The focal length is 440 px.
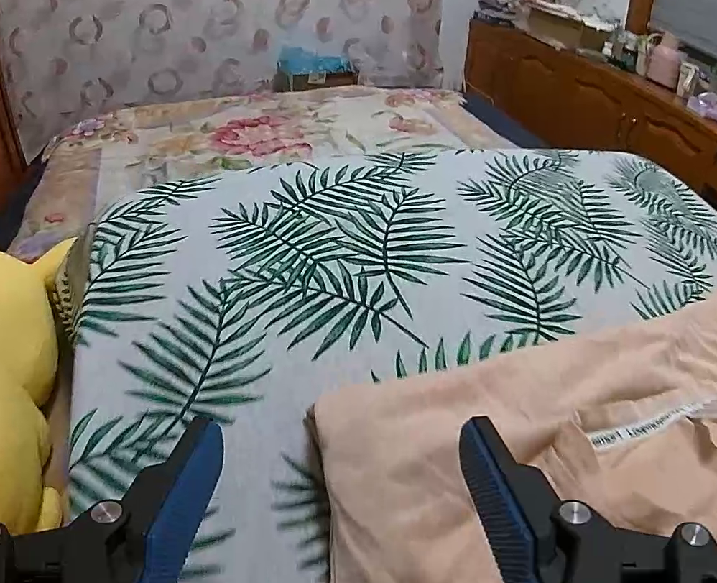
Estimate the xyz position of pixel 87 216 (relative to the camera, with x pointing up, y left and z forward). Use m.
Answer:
(0.149, 0.507, 0.719)

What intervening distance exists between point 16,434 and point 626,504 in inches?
19.21

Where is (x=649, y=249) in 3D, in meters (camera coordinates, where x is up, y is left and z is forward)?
(0.039, -0.254, 0.326)

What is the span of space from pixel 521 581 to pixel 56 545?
0.089m

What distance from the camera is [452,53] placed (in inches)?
83.00

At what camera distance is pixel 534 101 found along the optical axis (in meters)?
1.766

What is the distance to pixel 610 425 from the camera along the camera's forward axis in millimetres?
192

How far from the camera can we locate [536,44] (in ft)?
5.426

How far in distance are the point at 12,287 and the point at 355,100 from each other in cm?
119.6

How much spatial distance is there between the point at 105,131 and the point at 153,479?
1.310m

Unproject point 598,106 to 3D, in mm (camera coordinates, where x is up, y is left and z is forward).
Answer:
(729, -934, 1443)

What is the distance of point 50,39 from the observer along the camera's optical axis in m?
1.351

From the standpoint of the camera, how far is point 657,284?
0.956 feet

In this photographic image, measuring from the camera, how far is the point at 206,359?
0.693 ft

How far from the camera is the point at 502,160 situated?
1.359ft

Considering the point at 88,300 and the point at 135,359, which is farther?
the point at 88,300

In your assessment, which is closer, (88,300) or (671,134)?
(88,300)

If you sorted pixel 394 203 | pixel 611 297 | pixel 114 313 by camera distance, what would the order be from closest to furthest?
pixel 114 313 < pixel 611 297 < pixel 394 203

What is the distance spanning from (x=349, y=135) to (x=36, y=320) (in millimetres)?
902

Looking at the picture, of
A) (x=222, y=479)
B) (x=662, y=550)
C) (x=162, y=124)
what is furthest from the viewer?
(x=162, y=124)

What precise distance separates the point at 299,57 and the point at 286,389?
1.986m

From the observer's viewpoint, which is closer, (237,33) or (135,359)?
(135,359)

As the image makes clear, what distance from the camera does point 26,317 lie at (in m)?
0.404
